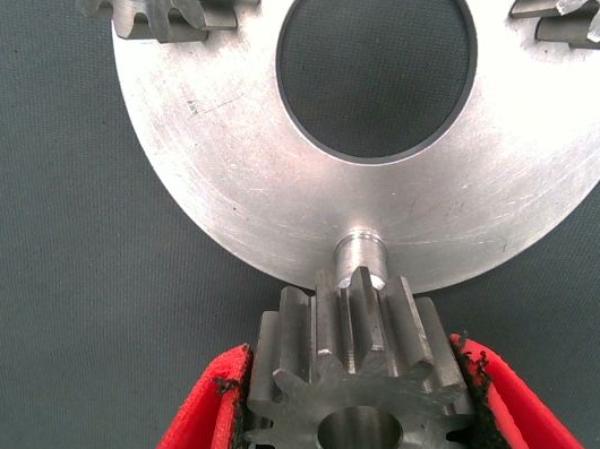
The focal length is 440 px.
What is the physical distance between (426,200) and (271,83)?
0.06m

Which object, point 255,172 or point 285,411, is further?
point 255,172

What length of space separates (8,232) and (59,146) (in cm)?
4.2

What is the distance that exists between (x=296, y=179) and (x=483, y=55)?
6.0 cm

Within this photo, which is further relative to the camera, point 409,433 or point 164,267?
point 164,267

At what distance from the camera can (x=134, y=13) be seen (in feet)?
0.29

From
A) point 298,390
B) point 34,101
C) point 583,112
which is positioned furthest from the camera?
point 34,101

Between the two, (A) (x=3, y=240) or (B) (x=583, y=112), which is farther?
(A) (x=3, y=240)

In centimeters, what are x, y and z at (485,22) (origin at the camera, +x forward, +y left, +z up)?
(10.7, -4.6, 5.0)

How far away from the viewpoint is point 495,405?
2.76 inches

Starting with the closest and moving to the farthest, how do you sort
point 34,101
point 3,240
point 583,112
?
point 583,112, point 34,101, point 3,240

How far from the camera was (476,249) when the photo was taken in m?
0.13

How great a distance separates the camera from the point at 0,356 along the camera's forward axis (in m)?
0.18

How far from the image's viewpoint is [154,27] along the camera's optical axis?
8.9 cm

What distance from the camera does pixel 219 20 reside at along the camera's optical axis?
9.8 centimetres

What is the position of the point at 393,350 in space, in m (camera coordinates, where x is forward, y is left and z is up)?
(0.075, -0.016, -0.022)

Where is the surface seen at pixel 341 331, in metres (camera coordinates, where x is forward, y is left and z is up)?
(0.077, -0.007, -0.019)

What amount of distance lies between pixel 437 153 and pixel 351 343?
0.223ft

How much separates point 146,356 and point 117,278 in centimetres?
3.6

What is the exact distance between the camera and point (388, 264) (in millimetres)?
134

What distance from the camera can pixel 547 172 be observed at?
0.390 feet

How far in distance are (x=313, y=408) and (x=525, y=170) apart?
0.09m

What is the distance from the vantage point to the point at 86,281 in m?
0.16
